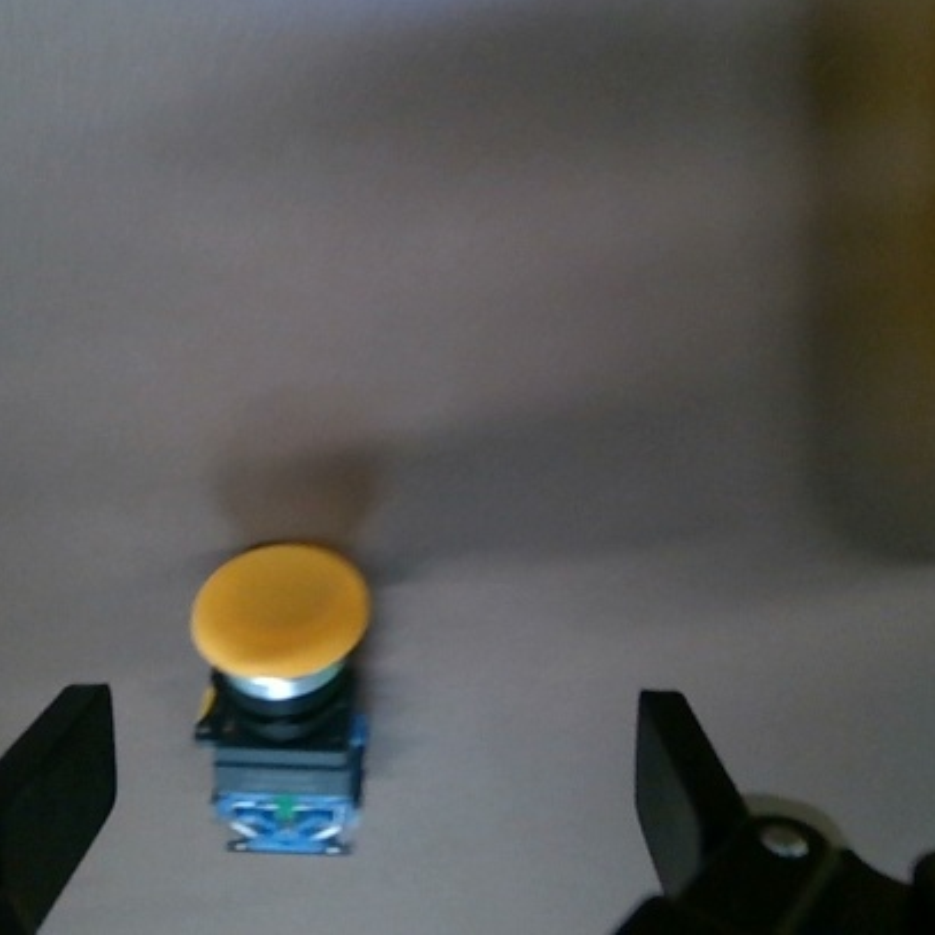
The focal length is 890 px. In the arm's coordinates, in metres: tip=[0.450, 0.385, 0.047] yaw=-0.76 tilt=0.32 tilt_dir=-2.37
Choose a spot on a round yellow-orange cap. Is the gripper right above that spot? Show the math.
Round yellow-orange cap: at (283, 612)
Spot straight below the gripper: (400, 540)
Gap right in the picture ≈ -0.025 m
Gap up in the picture ≈ -0.004 m
Picture right, in the arm's axes = (cos(yaw), sin(yaw)) = (cos(-0.76), sin(-0.76)) = (0.725, -0.689)
Picture up, in the arm's axes = (-sin(yaw), cos(yaw)) = (0.689, 0.725)
Move = gap right * picture right + gap up * picture up = -0.025 * (0.725, -0.689) + (-0.004) * (0.689, 0.725) = (-0.021, 0.014) m
New position = tip + move = (0.450, 0.385) + (-0.021, 0.014) = (0.429, 0.399) m
Length of the move = sqrt((-0.021)^2 + 0.014^2) = 0.025 m
Lined up (within 0.02 m)? 0.025 >= 0.02, so no
